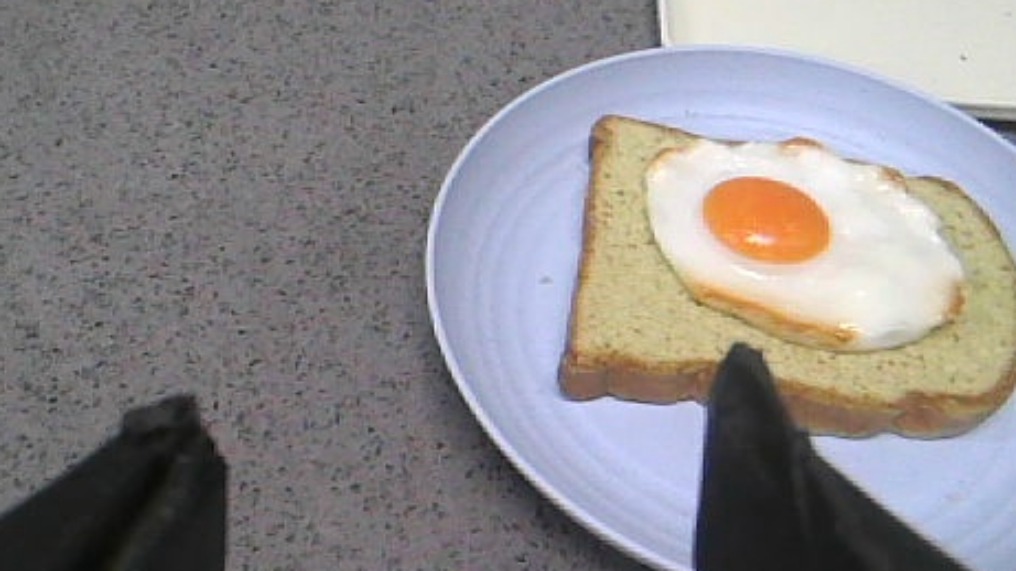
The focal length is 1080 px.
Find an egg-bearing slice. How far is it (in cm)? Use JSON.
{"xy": [814, 243], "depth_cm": 34.1}
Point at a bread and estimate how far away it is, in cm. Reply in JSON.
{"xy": [642, 342], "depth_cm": 32.6}
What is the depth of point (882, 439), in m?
0.333
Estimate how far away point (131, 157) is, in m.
0.406
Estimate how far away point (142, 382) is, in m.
0.338
